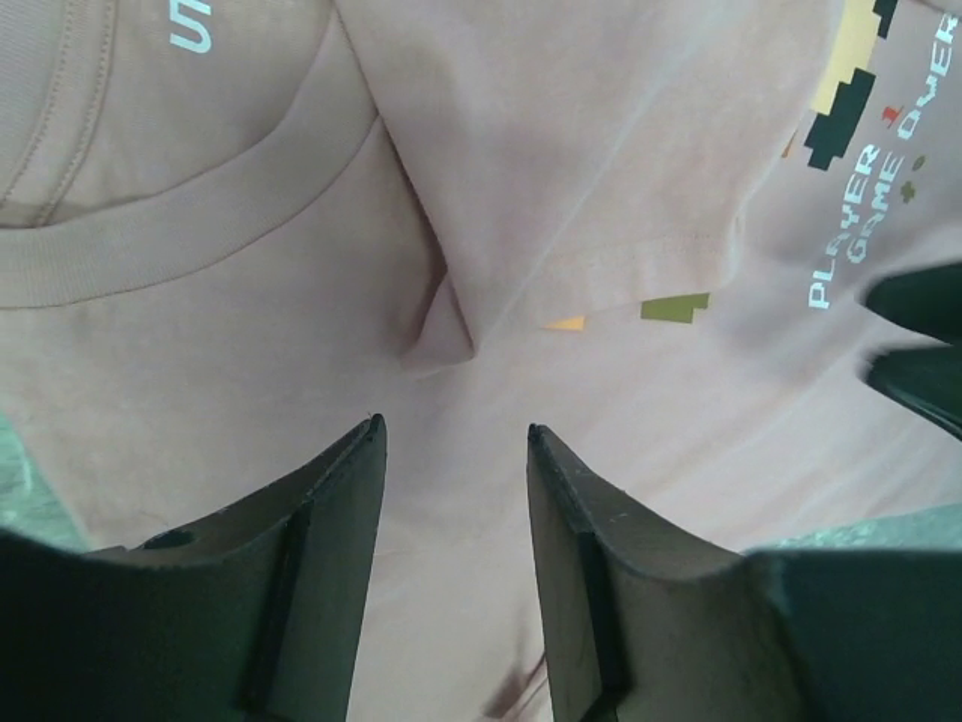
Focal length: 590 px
Query: right of the claw: the t-shirt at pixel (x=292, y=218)? (Y/N)
Result: N
Query: What forward advance puts the fingertips level with the t-shirt? Give it in centimetres. Just the number.
Result: 6.0
